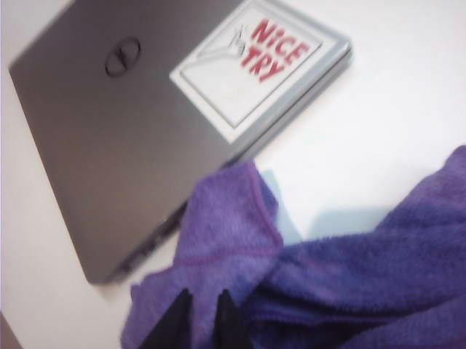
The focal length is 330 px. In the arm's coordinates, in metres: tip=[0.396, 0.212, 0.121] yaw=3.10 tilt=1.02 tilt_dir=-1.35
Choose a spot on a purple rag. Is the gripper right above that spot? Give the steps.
Purple rag: at (386, 287)
Spot straight below the gripper: (275, 309)
Offset right in the image ≈ 0.048 m
Offset up in the image ≈ 0.009 m
Image right, in the arm's axes = (cos(yaw), sin(yaw)) = (cos(3.10), sin(3.10)) = (-0.999, 0.042)
Image up, in the arm's axes = (-sin(yaw), cos(yaw)) = (-0.042, -0.999)
Move = offset right × image right + offset up × image up = 0.048 × (-0.999, 0.042) + 0.009 × (-0.042, -0.999) = (-0.048, -0.007) m
Goal = tip + move = (0.396, 0.212) + (-0.048, -0.007) = (0.348, 0.205) m
Length of the move = √((-0.048)² + (-0.007)²) = 0.049 m
Lined up (within 0.02 m)? 0.049 ≥ 0.02, so no
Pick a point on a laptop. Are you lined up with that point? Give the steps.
Laptop: at (146, 94)
Spot straight below the gripper: (275, 309)
Offset right in the image ≈ -0.105 m
Offset up in the image ≈ 0.156 m
Image right, in the arm's axes = (cos(yaw), sin(yaw)) = (cos(3.10), sin(3.10)) = (-0.999, 0.042)
Image up, in the arm's axes = (-sin(yaw), cos(yaw)) = (-0.042, -0.999)
Move = offset right × image right + offset up × image up = -0.105 × (-0.999, 0.042) + 0.156 × (-0.042, -0.999) = (0.098, -0.160) m
Goal = tip + move = (0.396, 0.212) + (0.098, -0.160) = (0.494, 0.052) m
Length of the move = √(0.098² + (-0.160)²) = 0.188 m
Lined up (within 0.02 m)? 0.188 ≥ 0.02, so no
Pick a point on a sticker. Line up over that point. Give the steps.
Sticker: at (231, 76)
Spot straight below the gripper: (275, 309)
Offset right in the image ≈ -0.029 m
Offset up in the image ≈ 0.149 m
Image right, in the arm's axes = (cos(yaw), sin(yaw)) = (cos(3.10), sin(3.10)) = (-0.999, 0.042)
Image up, in the arm's axes = (-sin(yaw), cos(yaw)) = (-0.042, -0.999)
Move = offset right × image right + offset up × image up = -0.029 × (-0.999, 0.042) + 0.149 × (-0.042, -0.999) = (0.023, -0.150) m
Goal = tip + move = (0.396, 0.212) + (0.023, -0.150) = (0.419, 0.062) m
Length of the move = √(0.023² + (-0.150)²) = 0.152 m
Lined up before moving (within 0.02 m)? 0.152 ≥ 0.02, so no
